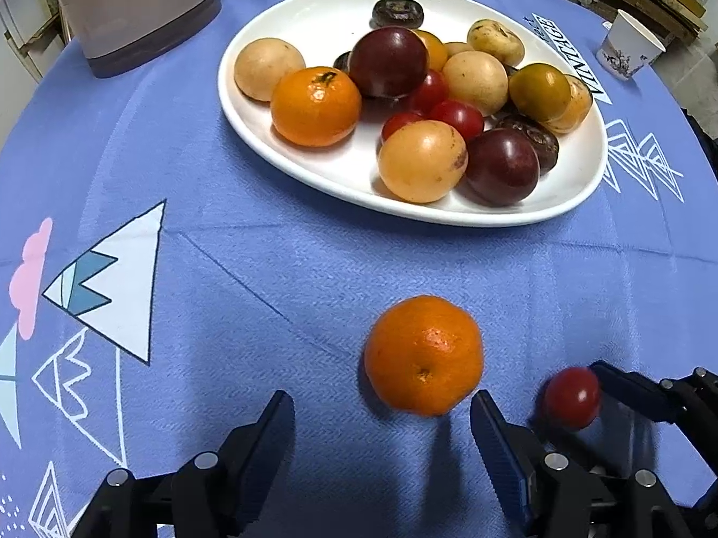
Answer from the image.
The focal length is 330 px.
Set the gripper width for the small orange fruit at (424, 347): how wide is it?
around 5 centimetres
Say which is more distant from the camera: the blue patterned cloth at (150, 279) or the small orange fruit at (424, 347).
the blue patterned cloth
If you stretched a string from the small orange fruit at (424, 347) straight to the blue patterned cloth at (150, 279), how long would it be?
around 14 centimetres
